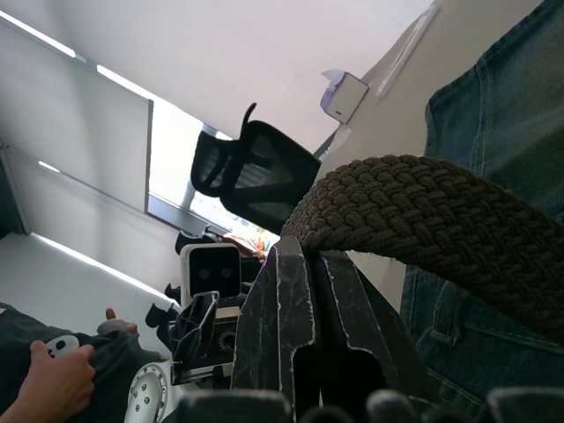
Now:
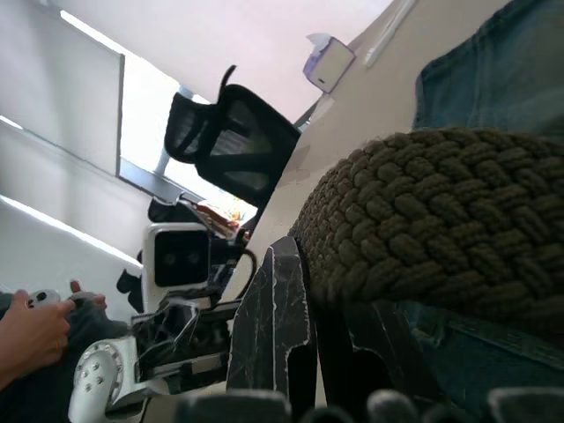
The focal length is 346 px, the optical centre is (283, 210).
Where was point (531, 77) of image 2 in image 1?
[527, 100]
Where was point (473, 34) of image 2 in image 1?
[474, 65]
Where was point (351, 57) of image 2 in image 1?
[364, 89]
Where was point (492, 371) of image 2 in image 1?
[504, 363]
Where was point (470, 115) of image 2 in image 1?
[475, 137]
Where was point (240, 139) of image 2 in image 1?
[262, 172]
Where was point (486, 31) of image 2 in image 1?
[485, 61]
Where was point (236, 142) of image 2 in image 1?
[258, 175]
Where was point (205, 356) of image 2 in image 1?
hidden
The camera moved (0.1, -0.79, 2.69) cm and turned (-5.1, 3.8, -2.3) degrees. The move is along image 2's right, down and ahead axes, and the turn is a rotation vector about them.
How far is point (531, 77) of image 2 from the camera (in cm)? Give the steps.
Same point in image 1: (527, 100)
Lens distortion: small
Without the rotation = (527, 100) rotated by (5.1, -3.8, 2.3) degrees = (506, 80)
Shift in x = 506 - 531 = -25 px
Pixels from centre = 506 - 283 = 223 px
Depth = (focal length * move right - pixels from centre * move ahead) / shift = (346 * 0.1 - 223 * 2.69) / (-25) = (34.6 - 599.87) / (-25) = -565.27 / (-25) = 22.6 cm
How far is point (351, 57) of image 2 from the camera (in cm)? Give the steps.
Same point in image 1: (364, 89)
Lens distortion: small
Without the rotation = (364, 89) rotated by (5.1, -3.8, 2.3) degrees = (348, 58)
Shift in x = 348 - 351 = -3 px, too small to triangulate
Depth ≈ 70.7 cm
